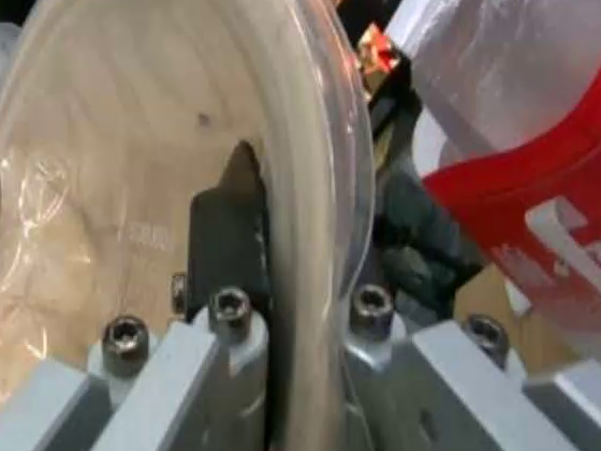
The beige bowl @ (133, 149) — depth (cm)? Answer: Approximately 17.3 cm.
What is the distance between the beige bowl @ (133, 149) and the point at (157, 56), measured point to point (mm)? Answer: Approximately 29 mm.
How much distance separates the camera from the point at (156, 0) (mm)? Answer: Approximately 148 mm.
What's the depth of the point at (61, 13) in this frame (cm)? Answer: Approximately 16.4 cm.
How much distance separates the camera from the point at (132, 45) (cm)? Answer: Approximately 16.0 cm.
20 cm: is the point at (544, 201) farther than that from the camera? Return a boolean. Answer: True
